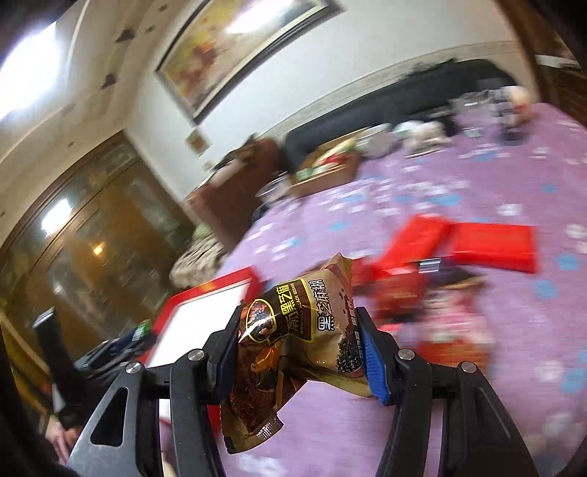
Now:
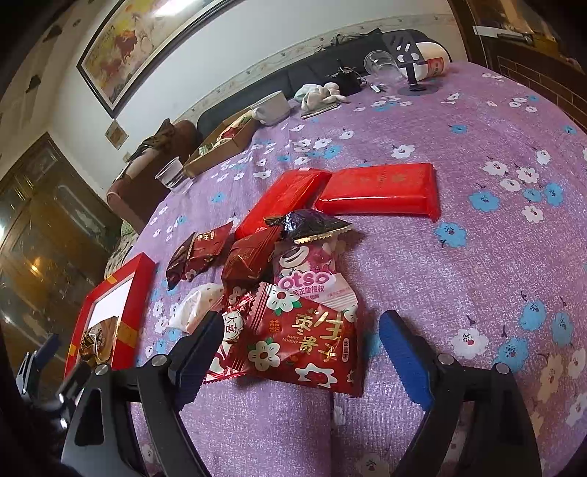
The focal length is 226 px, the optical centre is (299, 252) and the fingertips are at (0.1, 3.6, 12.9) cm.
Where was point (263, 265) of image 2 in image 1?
[414, 304]
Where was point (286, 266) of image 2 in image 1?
[430, 307]
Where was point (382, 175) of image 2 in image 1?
[498, 234]
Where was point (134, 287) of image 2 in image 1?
[244, 299]
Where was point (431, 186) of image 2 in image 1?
[533, 247]
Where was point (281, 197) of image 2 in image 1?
[415, 241]
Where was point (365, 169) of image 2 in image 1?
[484, 225]
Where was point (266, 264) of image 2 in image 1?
[414, 303]
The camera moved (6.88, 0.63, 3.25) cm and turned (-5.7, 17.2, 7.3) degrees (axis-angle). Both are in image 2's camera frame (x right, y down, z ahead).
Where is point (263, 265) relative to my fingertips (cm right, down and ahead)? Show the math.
In image 1: (414, 304)
Lens distortion: too large to triangulate
Depth ≈ 15.6 cm
Right of the camera = (x − centre x) × depth / focal length = (263 − 299) × 15.6 / 226 = -2.5 cm
Down from the camera = (y − centre y) × depth / focal length = (265 − 252) × 15.6 / 226 = 0.9 cm
From the fingertips = (right, down, depth) − fingertips = (-2.5, 0.9, 15.6) − (0.1, 3.6, 12.9) = (-2.6, -2.7, 2.7) cm
Is that point where the fingertips would close? no
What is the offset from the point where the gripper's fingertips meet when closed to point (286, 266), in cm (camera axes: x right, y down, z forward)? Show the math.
In image 1: (430, 307)
Lens distortion: too large to triangulate
Depth ≈ 14.6 cm
Right of the camera = (x − centre x) × depth / focal length = (286 − 299) × 14.6 / 226 = -0.8 cm
Down from the camera = (y − centre y) × depth / focal length = (266 − 252) × 14.6 / 226 = 0.9 cm
From the fingertips = (right, down, depth) − fingertips = (-0.8, 0.9, 14.6) − (0.1, 3.6, 12.9) = (-0.9, -2.7, 1.7) cm
Is that point where the fingertips would close? no
